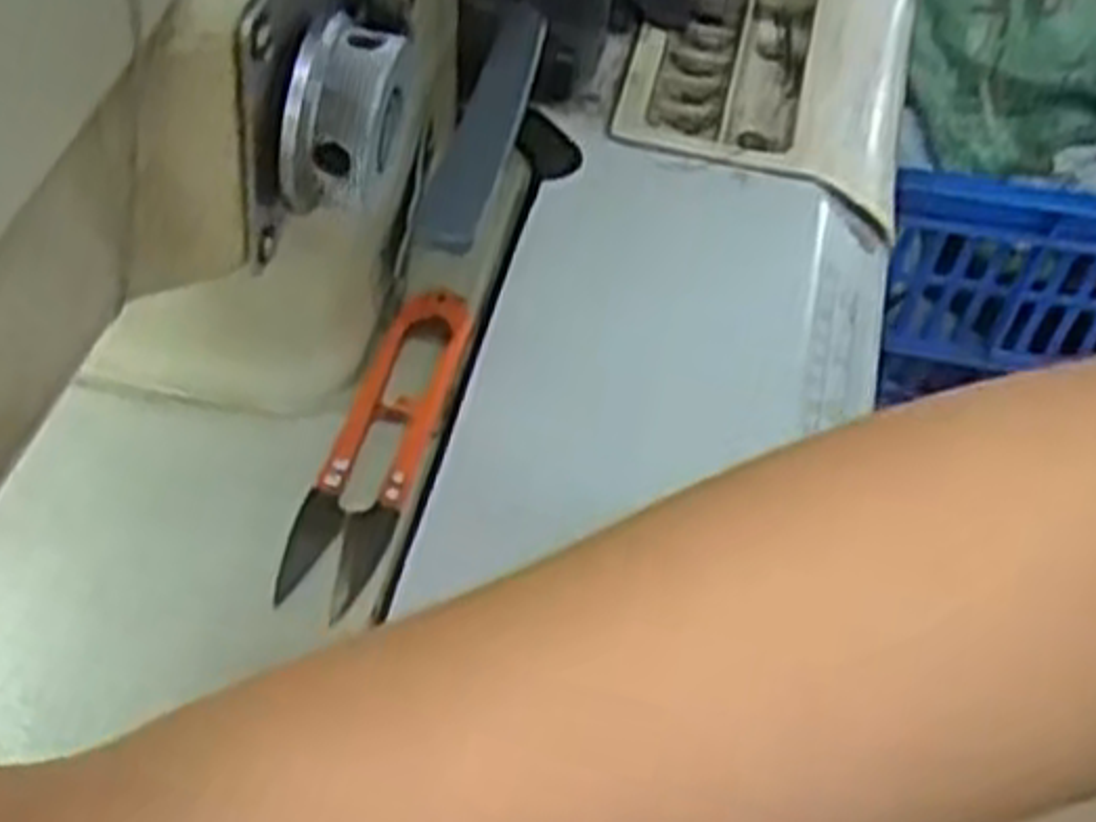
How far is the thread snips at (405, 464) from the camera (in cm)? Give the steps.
Edge pixels: (432, 291), (281, 605)
True size ~ 10.0 cm
Size in pixels = sqrt((432 - 281)**2 + (605 - 291)**2) = 348 px
Focal length ~ 1450 px
Depth = focal length * true size / size in pixels = 1450 * 10.0 / 348 = 41.7 cm
